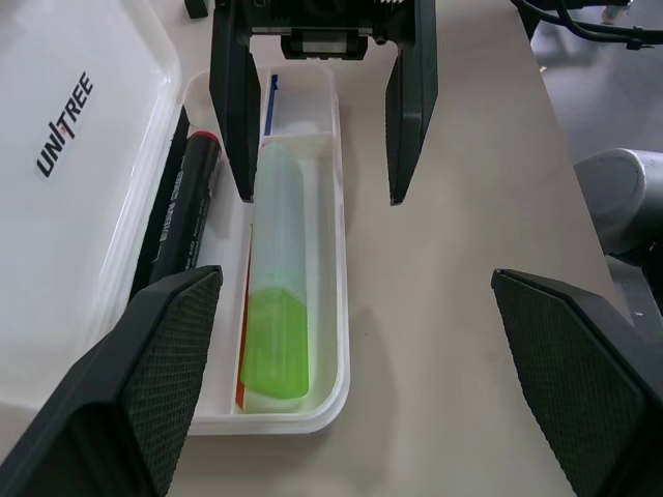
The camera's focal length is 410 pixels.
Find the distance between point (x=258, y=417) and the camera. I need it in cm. approx. 12.1 cm
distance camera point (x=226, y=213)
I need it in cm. approx. 17.7 cm
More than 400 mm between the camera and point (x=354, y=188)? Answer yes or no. no
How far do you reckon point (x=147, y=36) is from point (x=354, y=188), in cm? approx. 11.9 cm
